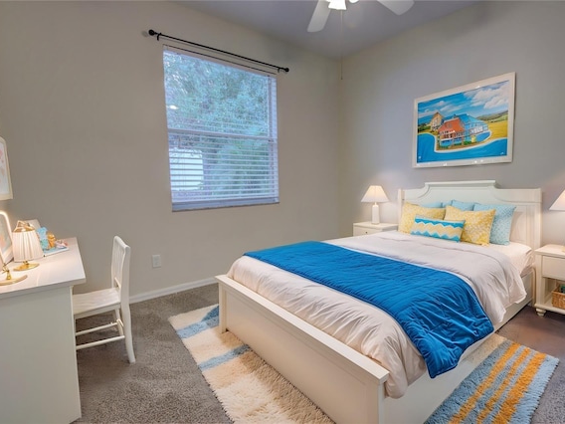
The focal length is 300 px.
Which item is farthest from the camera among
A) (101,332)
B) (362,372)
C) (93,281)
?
(93,281)

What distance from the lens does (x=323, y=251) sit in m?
2.38

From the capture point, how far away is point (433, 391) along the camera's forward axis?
1.44 meters

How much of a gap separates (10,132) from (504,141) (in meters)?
4.17

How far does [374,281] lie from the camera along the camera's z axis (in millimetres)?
1658

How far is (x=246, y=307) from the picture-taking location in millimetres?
2049

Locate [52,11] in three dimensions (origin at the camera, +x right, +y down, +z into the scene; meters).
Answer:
(-1.82, -1.59, 2.50)

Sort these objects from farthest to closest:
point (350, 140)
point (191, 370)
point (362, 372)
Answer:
point (350, 140)
point (191, 370)
point (362, 372)

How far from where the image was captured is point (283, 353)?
5.66ft

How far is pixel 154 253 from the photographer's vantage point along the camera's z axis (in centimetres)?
307

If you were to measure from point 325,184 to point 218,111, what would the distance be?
1.82 m

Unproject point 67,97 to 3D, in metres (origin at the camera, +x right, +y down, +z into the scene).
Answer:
(-1.77, -0.95, 2.59)

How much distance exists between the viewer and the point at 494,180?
284 centimetres

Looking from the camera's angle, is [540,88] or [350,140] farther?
[350,140]

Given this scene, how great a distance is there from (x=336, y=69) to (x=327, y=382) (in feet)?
13.5

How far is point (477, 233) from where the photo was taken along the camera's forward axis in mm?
2550

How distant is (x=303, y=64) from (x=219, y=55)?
3.99 feet

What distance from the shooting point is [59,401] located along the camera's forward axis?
1.48m

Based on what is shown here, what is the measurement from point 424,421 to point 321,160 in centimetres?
335

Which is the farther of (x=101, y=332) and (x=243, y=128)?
(x=243, y=128)

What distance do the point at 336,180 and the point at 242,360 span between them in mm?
3117

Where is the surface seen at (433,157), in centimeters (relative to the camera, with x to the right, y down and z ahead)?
(170, -61, 331)

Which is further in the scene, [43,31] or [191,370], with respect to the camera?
[43,31]
